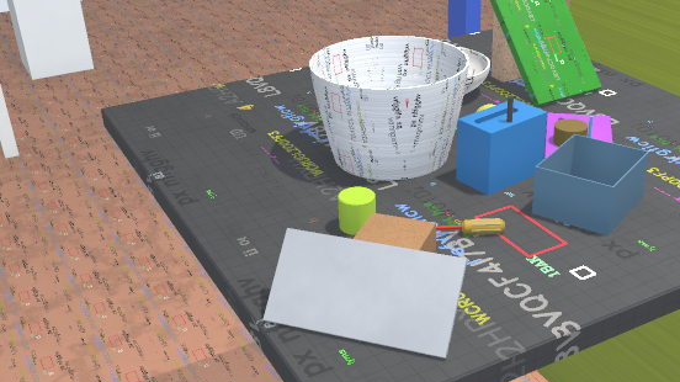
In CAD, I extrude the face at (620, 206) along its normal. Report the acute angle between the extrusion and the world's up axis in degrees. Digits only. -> 90
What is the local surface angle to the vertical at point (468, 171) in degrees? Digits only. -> 0
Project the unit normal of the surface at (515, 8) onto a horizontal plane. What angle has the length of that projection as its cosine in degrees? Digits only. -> 41
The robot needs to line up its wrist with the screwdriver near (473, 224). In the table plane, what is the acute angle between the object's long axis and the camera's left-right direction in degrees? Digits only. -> 2
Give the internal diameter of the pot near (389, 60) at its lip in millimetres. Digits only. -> 182
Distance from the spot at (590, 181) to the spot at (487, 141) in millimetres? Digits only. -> 128
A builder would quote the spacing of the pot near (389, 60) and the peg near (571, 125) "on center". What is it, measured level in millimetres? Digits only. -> 220
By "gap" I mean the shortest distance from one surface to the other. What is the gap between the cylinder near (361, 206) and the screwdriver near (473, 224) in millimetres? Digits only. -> 21
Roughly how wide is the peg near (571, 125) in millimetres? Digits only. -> 41
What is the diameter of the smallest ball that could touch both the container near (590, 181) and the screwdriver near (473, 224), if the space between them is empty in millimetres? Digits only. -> 49
